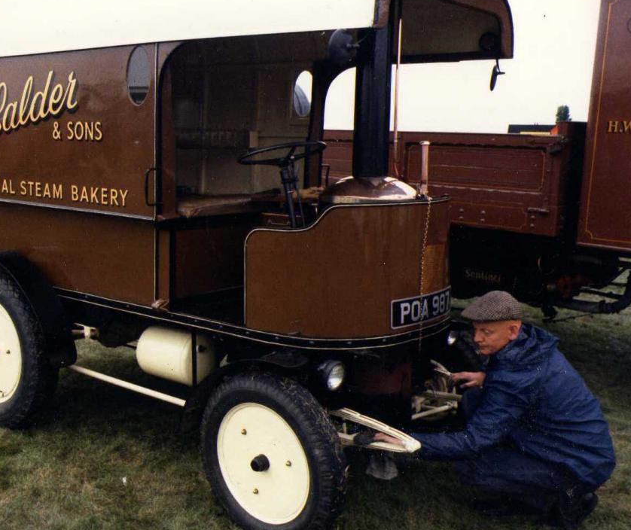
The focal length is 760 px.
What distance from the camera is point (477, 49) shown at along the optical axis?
14.4 feet

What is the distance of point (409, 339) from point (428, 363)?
65 centimetres

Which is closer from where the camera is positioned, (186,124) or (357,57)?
(357,57)

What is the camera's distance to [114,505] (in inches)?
146

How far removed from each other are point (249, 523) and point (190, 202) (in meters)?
1.67

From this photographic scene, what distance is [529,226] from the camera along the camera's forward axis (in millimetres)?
5711

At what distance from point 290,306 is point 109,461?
1600 millimetres

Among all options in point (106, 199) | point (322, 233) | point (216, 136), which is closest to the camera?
point (322, 233)

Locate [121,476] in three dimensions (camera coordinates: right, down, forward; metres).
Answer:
(-1.02, 1.11, 4.00)

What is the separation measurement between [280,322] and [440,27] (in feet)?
6.47

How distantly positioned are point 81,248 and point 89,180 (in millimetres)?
402

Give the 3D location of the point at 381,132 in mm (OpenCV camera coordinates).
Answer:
(296, -599, 3439)

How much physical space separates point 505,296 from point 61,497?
2.36 m

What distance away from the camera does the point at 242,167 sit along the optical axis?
482 centimetres

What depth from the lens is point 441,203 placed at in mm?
3539

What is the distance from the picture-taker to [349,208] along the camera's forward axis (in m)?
3.15

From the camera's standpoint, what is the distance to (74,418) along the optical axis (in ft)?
15.6

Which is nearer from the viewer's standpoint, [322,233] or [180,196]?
[322,233]

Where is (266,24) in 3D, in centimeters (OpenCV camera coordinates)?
(-21, -103, 325)

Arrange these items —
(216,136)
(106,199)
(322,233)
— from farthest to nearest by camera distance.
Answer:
(216,136) → (106,199) → (322,233)

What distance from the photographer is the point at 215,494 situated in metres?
3.57

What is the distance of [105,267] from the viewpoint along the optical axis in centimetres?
408

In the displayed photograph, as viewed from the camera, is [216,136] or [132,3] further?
[216,136]
